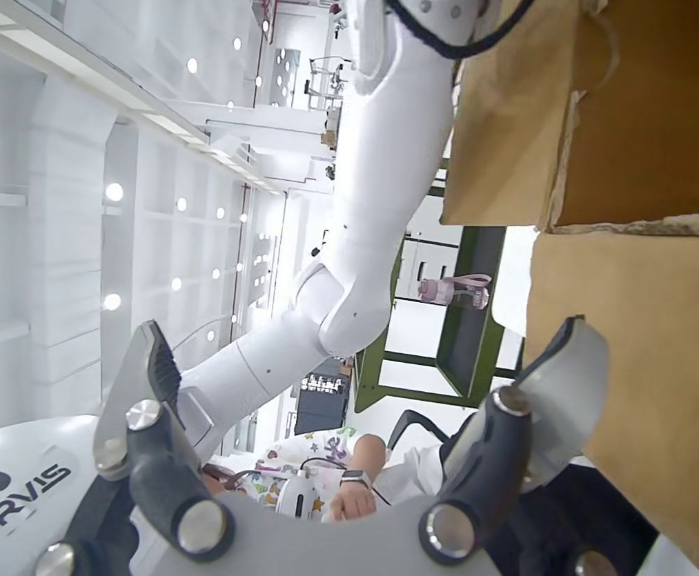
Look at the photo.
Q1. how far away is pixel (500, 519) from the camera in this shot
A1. It's 0.2 ft away.

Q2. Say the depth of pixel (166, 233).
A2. The depth is 17.8 ft.

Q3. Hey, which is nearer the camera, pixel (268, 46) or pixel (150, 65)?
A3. Should be pixel (150, 65).

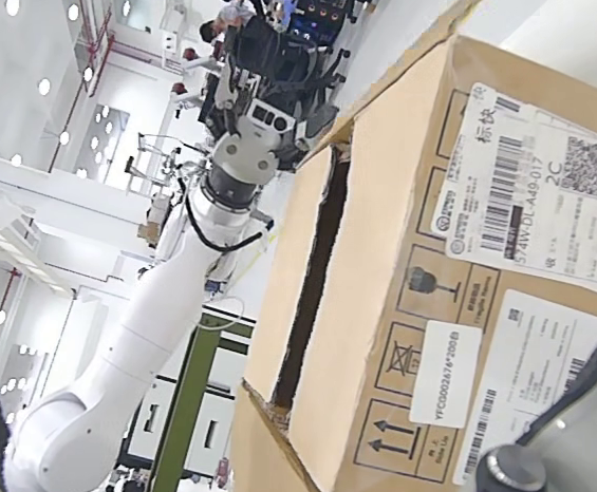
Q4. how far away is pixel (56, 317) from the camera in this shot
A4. It's 23.5 ft away.

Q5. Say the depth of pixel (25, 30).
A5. The depth is 21.9 ft.

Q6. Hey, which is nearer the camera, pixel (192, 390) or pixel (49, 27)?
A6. Should be pixel (192, 390).

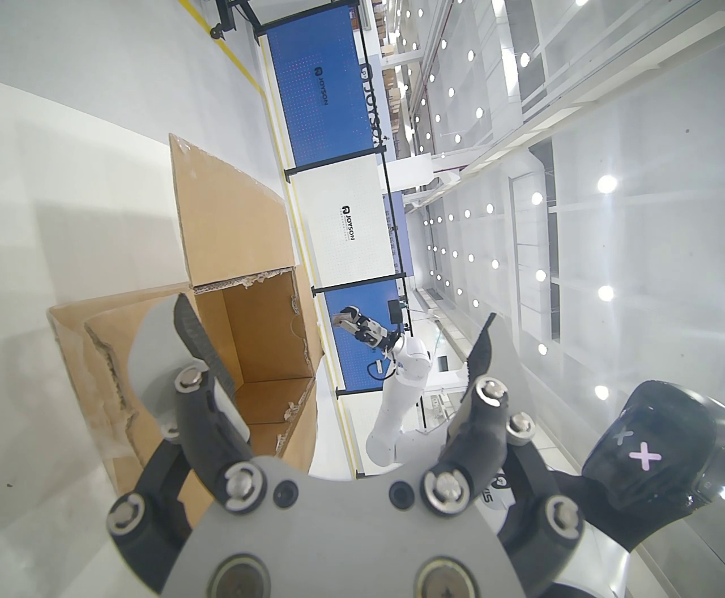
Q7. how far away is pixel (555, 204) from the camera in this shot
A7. It's 14.4 ft away.

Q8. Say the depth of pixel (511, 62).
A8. The depth is 13.3 ft.

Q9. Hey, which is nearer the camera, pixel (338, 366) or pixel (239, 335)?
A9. Should be pixel (239, 335).

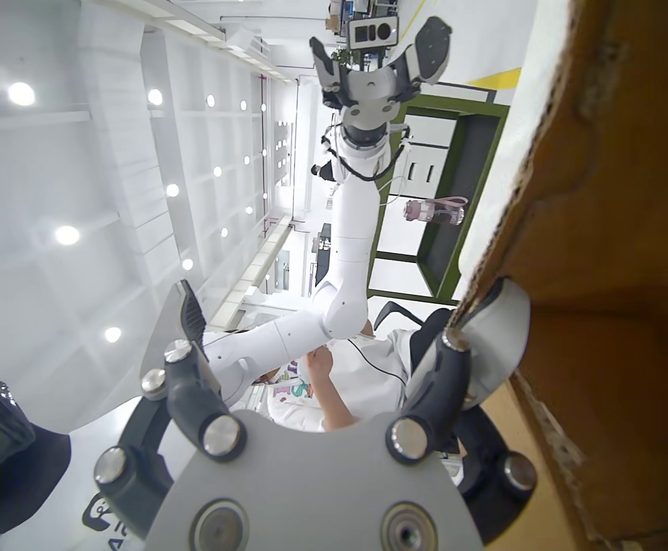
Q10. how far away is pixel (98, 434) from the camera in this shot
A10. It's 0.9 ft away.

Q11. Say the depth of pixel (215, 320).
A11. The depth is 17.7 ft.

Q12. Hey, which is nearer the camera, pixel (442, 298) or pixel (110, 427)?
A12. Should be pixel (110, 427).

